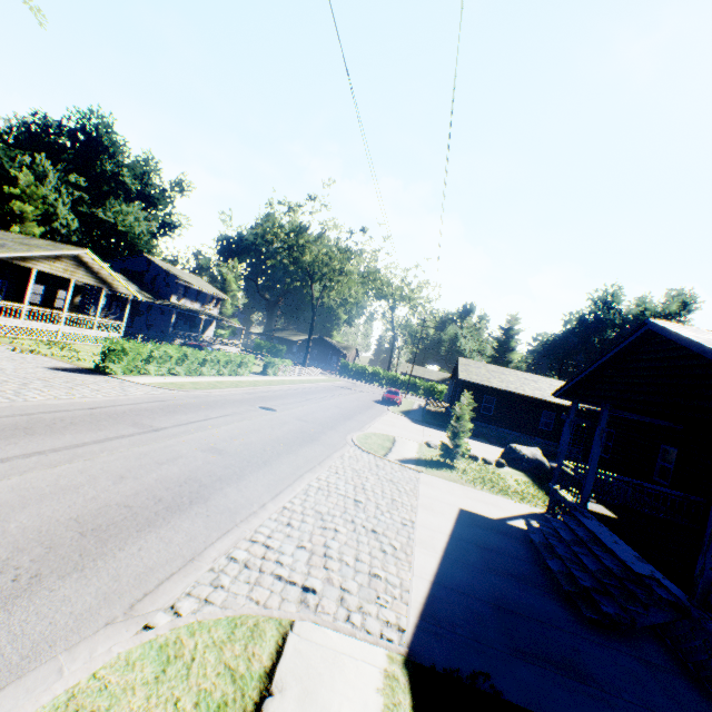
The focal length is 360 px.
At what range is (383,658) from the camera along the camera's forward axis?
486 centimetres

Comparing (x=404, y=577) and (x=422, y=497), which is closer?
(x=404, y=577)

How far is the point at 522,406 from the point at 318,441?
22.7 m

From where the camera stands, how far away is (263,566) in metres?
6.20

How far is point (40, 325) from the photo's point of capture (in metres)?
23.8

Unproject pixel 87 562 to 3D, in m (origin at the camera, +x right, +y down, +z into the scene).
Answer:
(-4.02, 3.09, 5.33)

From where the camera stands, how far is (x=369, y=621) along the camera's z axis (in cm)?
557

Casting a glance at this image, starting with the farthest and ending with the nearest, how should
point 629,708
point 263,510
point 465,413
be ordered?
1. point 465,413
2. point 263,510
3. point 629,708

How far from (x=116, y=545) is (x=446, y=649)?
551 cm

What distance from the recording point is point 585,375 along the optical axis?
12125mm

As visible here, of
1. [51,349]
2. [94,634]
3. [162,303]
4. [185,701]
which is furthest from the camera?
[162,303]

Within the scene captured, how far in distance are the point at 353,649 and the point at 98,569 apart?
12.7 ft

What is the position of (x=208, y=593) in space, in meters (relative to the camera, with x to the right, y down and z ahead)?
(-2.19, 3.53, 5.30)

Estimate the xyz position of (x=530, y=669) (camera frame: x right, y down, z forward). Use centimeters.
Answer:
(267, 479, 545)

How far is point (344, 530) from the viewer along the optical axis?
8.18 metres

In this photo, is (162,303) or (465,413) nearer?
(465,413)

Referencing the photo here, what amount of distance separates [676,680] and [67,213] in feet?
207

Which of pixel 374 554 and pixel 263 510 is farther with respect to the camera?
pixel 263 510

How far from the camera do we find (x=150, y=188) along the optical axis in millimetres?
56406

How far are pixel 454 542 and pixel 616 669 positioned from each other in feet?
12.2

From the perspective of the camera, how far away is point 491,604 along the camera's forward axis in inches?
270

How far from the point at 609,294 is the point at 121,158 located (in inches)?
3761

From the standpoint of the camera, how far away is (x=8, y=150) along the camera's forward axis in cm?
4356
